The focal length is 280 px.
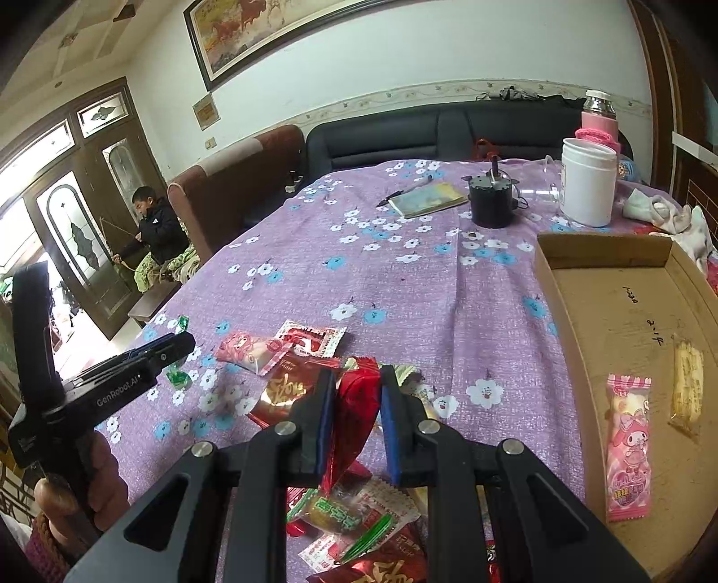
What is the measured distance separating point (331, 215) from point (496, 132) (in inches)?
43.68

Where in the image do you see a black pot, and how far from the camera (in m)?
(492, 202), 0.292 m

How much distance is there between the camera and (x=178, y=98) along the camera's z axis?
1.69 m

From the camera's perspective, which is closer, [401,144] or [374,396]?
[374,396]

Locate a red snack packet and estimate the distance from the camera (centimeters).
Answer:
[355, 413], 10.5 centimeters

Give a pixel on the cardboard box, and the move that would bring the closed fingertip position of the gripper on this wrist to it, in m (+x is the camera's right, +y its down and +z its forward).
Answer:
(555,287), offset (0.145, -0.047, 0.035)

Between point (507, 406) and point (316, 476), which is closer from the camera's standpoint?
point (316, 476)

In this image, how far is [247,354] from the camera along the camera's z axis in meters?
0.23

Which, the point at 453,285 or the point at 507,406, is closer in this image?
the point at 507,406

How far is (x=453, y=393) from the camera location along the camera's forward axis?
17.5cm

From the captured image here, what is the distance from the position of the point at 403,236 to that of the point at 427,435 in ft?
1.00

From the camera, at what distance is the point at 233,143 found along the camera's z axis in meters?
1.92

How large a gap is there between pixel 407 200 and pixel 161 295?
4.493 ft

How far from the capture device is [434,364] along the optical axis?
0.637 ft

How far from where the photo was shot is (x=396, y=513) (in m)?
0.12

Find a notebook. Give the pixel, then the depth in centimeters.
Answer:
(426,199), 40.2 centimeters

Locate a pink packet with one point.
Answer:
(628,443)

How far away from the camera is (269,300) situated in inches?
12.47

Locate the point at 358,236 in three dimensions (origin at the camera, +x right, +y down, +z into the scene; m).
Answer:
(0.003, -0.091, 0.377)

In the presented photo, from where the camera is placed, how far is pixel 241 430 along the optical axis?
0.19 m

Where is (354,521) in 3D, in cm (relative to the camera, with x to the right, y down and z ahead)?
(-0.1, 11.3, 10.9)

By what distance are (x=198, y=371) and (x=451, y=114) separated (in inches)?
56.88

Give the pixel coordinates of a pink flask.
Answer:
(598, 117)
